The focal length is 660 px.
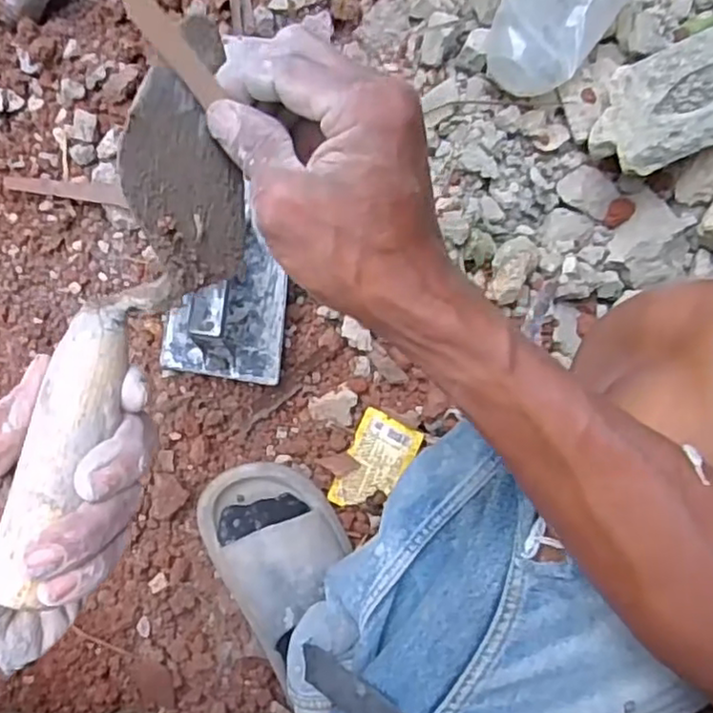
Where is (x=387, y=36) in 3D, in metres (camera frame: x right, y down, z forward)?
(0.030, -0.317, 0.663)

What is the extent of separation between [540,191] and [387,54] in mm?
204

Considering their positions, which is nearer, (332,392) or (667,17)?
(332,392)

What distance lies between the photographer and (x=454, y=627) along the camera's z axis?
1.352 ft

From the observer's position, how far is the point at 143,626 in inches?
23.85

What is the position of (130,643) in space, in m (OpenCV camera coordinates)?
(-0.209, 0.265, 0.603)

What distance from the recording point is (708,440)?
0.341 meters

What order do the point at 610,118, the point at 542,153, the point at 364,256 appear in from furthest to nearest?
the point at 542,153 > the point at 610,118 > the point at 364,256

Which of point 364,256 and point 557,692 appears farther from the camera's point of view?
point 557,692

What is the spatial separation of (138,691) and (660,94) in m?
0.704

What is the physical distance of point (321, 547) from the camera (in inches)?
23.79

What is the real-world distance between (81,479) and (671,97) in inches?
23.46

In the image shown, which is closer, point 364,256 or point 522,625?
point 364,256

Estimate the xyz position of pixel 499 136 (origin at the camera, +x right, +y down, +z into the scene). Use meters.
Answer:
(0.136, -0.211, 0.640)

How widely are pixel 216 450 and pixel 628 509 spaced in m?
0.439

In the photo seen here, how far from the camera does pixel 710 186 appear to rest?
0.616 m

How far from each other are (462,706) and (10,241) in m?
0.553

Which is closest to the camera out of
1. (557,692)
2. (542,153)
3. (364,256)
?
(364,256)

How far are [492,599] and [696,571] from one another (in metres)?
0.130

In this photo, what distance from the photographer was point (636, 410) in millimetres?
360

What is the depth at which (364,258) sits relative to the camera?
0.914ft

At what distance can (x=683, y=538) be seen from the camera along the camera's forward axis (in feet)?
0.979

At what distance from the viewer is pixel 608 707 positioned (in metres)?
0.380
